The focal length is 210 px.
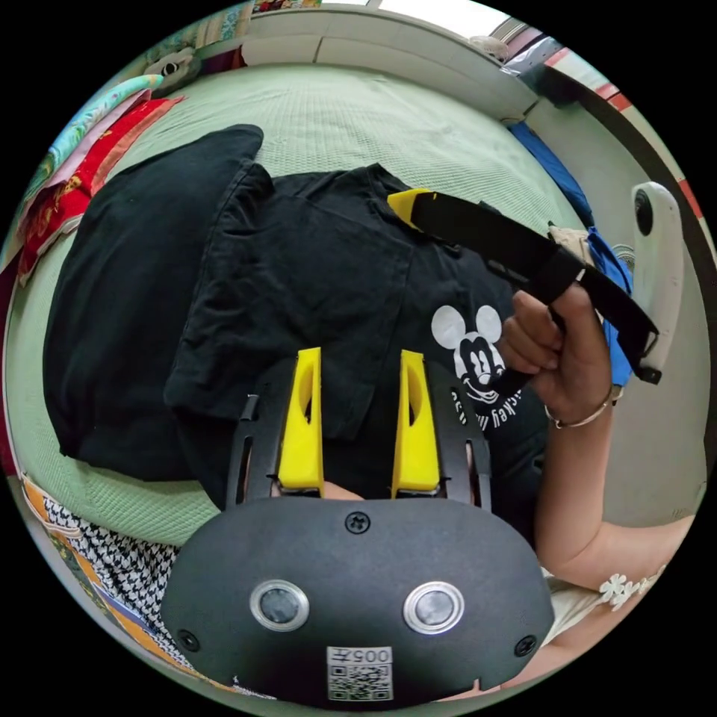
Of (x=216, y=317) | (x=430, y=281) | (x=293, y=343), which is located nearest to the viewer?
(x=216, y=317)

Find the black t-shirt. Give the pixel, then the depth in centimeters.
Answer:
(321, 275), 22.8 centimeters

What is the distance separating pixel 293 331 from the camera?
0.703ft

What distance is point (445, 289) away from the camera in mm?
278

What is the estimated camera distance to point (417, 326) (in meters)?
0.26

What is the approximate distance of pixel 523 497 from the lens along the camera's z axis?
0.966 ft

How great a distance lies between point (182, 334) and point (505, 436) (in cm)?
44.0

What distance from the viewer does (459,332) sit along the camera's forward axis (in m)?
0.28

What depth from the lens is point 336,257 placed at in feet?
0.77

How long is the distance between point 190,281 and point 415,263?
27.6 cm

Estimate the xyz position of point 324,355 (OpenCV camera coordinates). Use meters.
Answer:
(-0.042, -0.010, 0.224)

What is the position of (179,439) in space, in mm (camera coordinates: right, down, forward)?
(-182, 74, 153)

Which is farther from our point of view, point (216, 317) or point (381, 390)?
point (381, 390)

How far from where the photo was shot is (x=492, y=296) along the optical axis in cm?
30.6

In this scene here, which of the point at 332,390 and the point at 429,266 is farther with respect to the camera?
the point at 429,266

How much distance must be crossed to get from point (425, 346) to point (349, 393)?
117 millimetres

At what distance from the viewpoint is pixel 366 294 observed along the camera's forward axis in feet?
0.80

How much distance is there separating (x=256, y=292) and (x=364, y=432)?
0.637 ft
